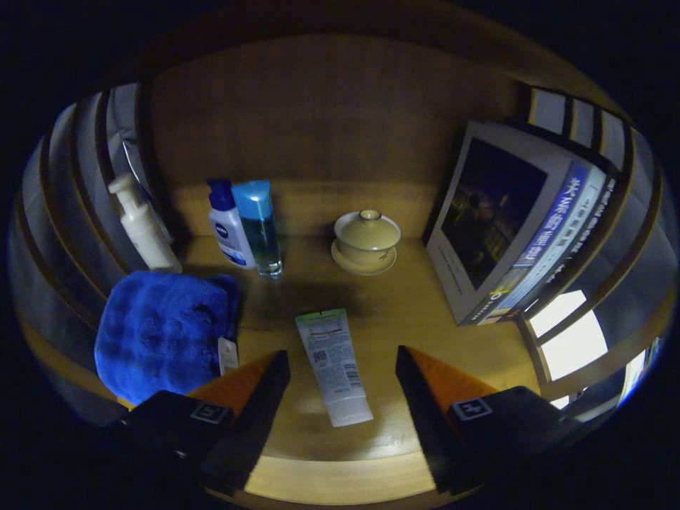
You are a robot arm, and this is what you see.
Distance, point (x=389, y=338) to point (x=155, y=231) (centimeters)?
32.3 cm
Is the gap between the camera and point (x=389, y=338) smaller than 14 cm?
No.
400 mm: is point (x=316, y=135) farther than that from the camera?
No.
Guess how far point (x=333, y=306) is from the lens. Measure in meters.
I'd say 0.273 m.
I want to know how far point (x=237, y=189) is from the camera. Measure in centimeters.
Close to 21.5 cm.
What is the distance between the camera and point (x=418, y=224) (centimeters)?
Approximately 36.9 cm.
